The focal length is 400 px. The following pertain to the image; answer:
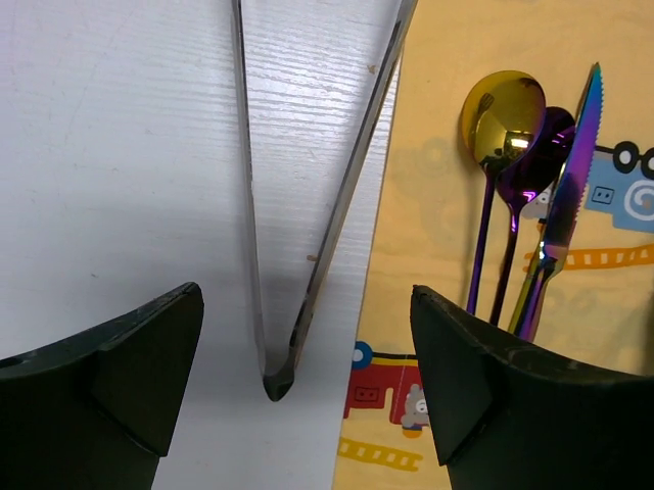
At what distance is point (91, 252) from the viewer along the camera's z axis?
0.683ft

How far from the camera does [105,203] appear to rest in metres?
0.20

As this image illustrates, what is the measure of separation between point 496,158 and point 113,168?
19.4 cm

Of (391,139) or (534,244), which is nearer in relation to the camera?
(391,139)

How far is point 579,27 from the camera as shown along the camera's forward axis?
21.7 cm

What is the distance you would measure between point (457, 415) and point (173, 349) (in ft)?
0.27

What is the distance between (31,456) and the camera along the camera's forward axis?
65mm

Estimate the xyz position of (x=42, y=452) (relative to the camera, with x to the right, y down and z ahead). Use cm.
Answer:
(-4.6, 3.4, 6.6)

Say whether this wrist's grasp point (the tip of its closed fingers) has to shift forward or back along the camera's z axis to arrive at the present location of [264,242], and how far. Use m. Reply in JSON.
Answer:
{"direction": "forward", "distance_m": 0.069}

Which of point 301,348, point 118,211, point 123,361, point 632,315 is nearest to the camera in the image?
point 123,361

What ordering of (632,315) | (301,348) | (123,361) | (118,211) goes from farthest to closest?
(632,315) → (301,348) → (118,211) → (123,361)

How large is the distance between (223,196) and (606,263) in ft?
0.77

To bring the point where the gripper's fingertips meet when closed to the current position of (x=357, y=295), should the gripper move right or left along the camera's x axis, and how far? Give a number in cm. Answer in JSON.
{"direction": "right", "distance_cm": 2.7}

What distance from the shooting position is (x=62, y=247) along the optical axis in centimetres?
20.6

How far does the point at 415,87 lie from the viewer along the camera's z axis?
0.21m

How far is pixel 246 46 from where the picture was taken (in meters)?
0.20

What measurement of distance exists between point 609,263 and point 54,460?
28.9 centimetres

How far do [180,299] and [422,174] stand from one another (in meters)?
0.15

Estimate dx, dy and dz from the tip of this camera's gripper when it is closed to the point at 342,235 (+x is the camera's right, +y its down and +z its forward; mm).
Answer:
(18, -24, 73)

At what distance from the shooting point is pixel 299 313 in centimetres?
22.9

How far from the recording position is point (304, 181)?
0.21m

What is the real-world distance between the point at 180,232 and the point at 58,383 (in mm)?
149

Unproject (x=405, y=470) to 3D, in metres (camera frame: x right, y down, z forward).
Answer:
(0.056, 0.143, 0.258)

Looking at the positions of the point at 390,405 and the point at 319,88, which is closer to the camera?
the point at 319,88

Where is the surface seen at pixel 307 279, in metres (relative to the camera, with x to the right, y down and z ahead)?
(-0.007, 0.017, 0.225)

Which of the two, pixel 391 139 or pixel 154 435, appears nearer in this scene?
pixel 154 435

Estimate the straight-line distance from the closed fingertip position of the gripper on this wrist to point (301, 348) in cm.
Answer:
9.3
